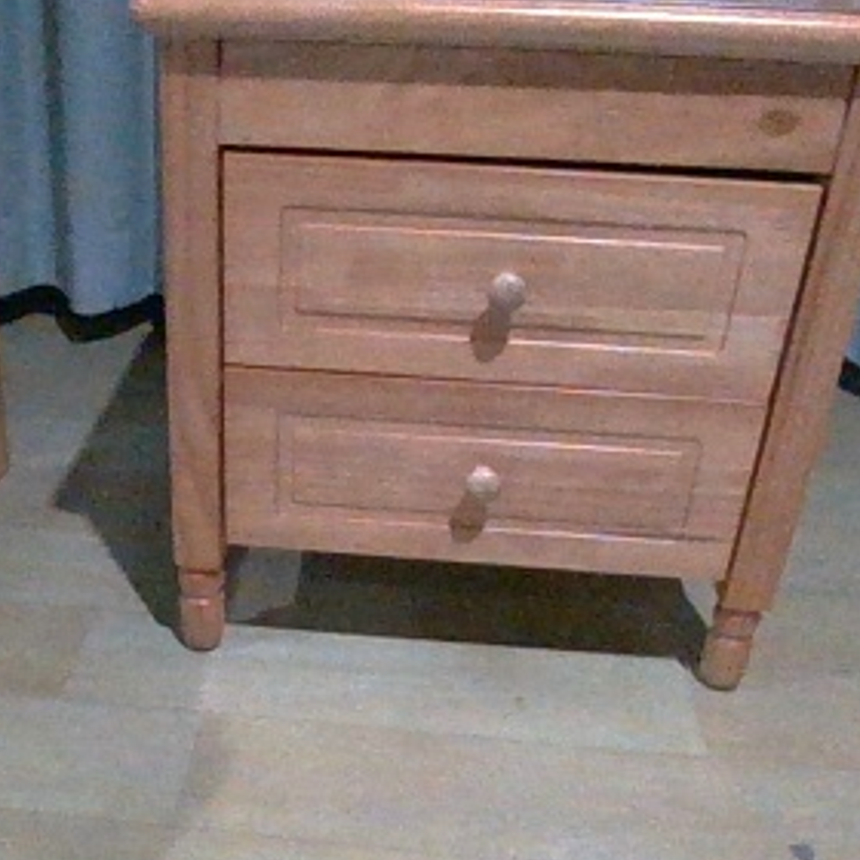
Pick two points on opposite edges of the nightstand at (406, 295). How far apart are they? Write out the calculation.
True size ≈ 43.1 cm
Edge pixels: (168, 277), (848, 329)
Size in pixels = √((848 − 168)² + (329 − 277)²) = 682 px
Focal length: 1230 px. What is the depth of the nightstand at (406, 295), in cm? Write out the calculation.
Depth = focal length × true size / size in pixels = 1230 × 43.1 / 682 = 77.7 cm
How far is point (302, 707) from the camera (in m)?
0.91
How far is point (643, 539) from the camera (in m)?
0.87
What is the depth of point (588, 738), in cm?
88.7
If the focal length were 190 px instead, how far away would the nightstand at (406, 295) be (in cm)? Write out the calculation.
Depth = focal length × true size / size in pixels = 190 × 43.1 / 682 = 12.0 cm
